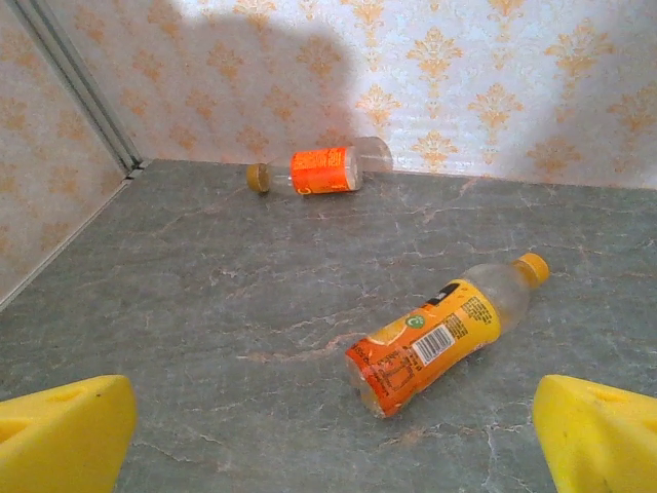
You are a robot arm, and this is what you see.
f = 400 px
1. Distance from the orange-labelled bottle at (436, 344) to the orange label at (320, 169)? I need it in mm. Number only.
282
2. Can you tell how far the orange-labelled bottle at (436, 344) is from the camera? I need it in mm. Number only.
320
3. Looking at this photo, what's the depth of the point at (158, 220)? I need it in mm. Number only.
596
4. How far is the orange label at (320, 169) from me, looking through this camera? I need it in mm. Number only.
518
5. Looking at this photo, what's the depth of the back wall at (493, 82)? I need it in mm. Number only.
446
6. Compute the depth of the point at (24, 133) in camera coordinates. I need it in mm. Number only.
604
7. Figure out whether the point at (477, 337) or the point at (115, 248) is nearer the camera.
point at (477, 337)
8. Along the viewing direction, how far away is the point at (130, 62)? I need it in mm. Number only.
608
